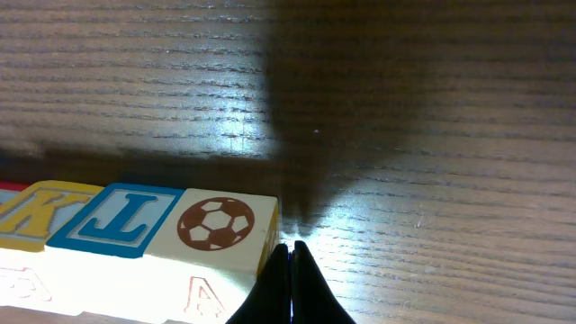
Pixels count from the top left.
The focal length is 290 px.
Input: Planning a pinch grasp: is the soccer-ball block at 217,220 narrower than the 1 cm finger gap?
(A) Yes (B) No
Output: (B) No
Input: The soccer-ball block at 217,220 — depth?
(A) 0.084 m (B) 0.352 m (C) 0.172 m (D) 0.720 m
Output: (A) 0.084 m
